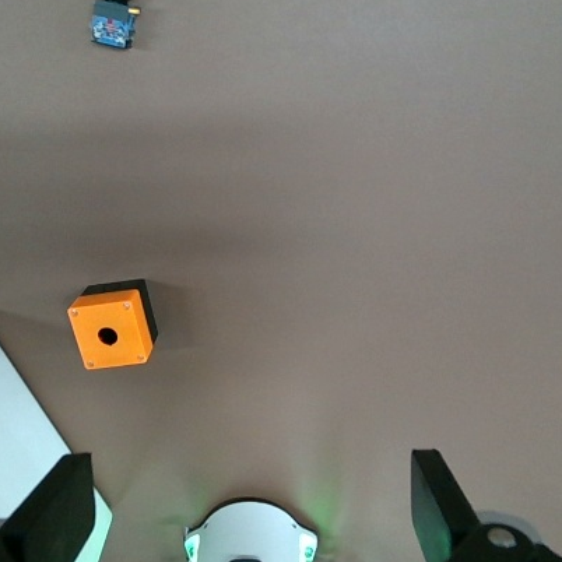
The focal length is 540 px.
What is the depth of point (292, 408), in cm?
70.9
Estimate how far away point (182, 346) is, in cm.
67.4
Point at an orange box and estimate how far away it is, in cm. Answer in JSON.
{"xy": [112, 318], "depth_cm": 59.0}
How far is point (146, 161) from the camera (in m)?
0.592
